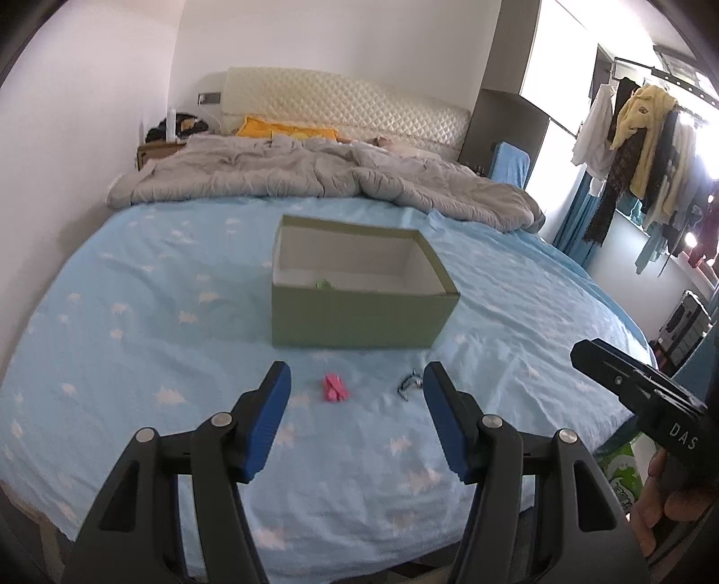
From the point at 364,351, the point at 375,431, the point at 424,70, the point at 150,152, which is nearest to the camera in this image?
the point at 375,431

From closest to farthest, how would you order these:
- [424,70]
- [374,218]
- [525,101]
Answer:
[374,218] → [525,101] → [424,70]

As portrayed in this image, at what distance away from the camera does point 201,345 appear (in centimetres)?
31.9

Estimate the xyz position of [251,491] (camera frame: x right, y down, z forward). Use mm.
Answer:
(-99, 185, 199)

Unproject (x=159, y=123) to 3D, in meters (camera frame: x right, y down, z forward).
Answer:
(-1.279, -1.117, 1.184)

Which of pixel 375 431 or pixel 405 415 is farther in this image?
pixel 405 415

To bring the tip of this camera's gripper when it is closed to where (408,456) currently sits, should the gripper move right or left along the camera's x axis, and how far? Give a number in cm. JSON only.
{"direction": "right", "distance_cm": 5.6}

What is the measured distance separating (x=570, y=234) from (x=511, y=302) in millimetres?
2088

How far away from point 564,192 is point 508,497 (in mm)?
2543

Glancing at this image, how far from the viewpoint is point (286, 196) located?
733 mm

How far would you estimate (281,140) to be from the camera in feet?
3.622

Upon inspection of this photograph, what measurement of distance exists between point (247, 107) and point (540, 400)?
1.942 metres

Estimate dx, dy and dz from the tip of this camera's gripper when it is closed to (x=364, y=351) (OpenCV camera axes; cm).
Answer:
(1.1, 4.2, 24.3)

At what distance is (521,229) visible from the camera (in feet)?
3.212

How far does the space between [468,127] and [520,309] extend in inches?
70.73

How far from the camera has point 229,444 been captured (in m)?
0.067

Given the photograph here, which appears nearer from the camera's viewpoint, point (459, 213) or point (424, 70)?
point (459, 213)

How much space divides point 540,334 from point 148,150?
191.7cm

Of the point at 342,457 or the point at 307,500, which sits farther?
the point at 342,457

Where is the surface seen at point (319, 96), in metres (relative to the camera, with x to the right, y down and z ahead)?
(-0.236, -1.254, 1.398)

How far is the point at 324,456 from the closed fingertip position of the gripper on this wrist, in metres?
0.177

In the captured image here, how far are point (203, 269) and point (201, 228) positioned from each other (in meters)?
0.164

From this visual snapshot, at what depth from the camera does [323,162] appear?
833mm

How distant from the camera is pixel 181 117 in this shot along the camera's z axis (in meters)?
1.275

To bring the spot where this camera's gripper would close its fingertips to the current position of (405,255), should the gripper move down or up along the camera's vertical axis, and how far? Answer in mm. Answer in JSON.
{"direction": "up", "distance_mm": 108}

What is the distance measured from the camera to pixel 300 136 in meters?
1.305

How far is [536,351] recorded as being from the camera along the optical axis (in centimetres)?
44.3
